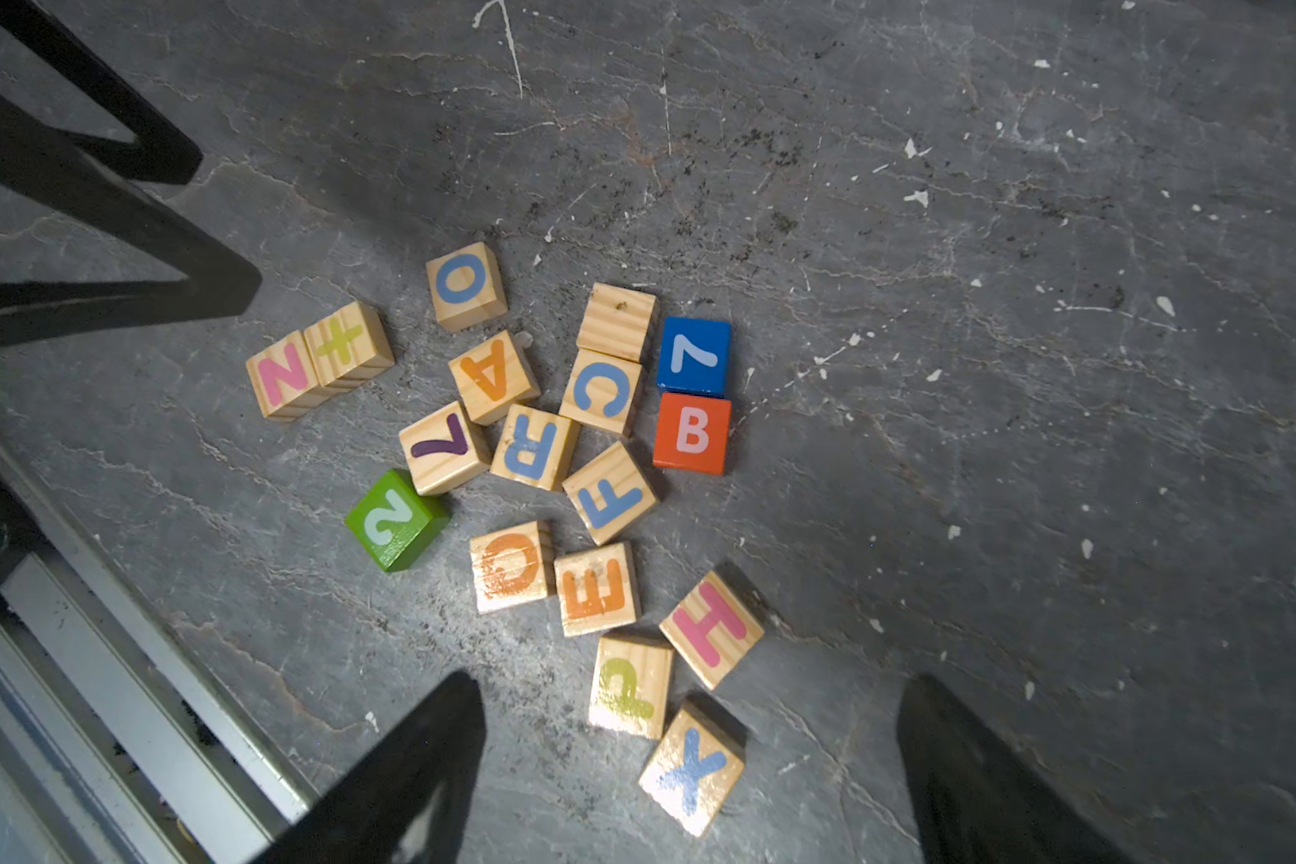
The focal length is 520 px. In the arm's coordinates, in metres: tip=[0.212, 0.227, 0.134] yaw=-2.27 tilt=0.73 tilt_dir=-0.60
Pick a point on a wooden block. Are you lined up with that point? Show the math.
Wooden block: at (609, 490)
Going straight down, the gripper lands at: (726, 618)
Gap right in the picture ≈ -0.048 m
Gap up in the picture ≈ 0.045 m
Picture right, in the arm's axes = (cos(yaw), sin(yaw)) = (cos(-2.27), sin(-2.27)) = (-0.644, -0.765)
Picture up, in the arm's axes = (-sin(yaw), cos(yaw)) = (0.765, -0.644)
Move = gap right * picture right + gap up * picture up = -0.048 * (-0.644, -0.765) + 0.045 * (0.765, -0.644) = (0.065, 0.008) m
Goal = tip + move = (0.212, 0.227) + (0.065, 0.008) = (0.277, 0.235) m
Distance to move = sqrt(0.065^2 + 0.008^2) = 0.065 m
Lined up (within 0.02 m)? 0.065 >= 0.02, so no
